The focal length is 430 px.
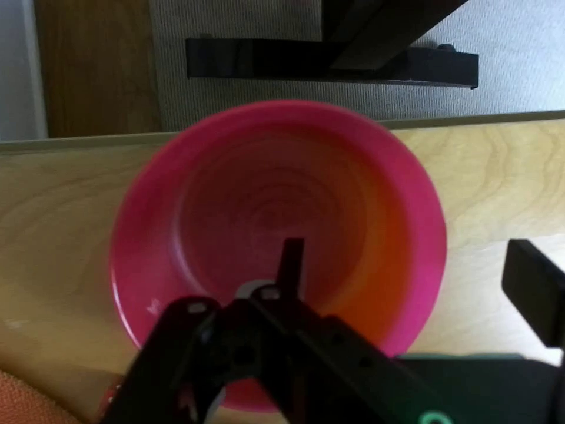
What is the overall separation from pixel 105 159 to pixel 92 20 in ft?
2.85

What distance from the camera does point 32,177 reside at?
20.4 cm

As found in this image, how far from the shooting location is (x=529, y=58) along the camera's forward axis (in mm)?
1022

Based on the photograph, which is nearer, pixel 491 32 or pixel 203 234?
pixel 203 234

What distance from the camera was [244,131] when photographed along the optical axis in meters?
0.16

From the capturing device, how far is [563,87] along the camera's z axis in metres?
1.03

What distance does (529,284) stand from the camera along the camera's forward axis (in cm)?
13.6

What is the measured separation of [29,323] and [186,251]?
0.08m

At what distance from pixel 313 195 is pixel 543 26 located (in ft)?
3.75

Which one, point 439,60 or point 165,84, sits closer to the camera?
point 439,60

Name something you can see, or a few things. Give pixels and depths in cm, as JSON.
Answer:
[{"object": "bowl", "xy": [273, 176], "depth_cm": 18.4}, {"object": "counter", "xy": [555, 171], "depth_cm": 23.4}]

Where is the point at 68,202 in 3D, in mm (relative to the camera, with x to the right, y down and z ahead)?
(-96, -4, 206)

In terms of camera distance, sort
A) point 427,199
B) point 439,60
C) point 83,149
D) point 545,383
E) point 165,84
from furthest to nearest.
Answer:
point 165,84
point 439,60
point 83,149
point 427,199
point 545,383

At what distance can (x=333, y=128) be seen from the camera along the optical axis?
0.502 ft

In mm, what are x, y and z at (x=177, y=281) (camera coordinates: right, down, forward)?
(-43, 29, 185)

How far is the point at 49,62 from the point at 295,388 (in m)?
1.02

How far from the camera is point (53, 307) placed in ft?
0.68

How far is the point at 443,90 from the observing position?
3.280ft
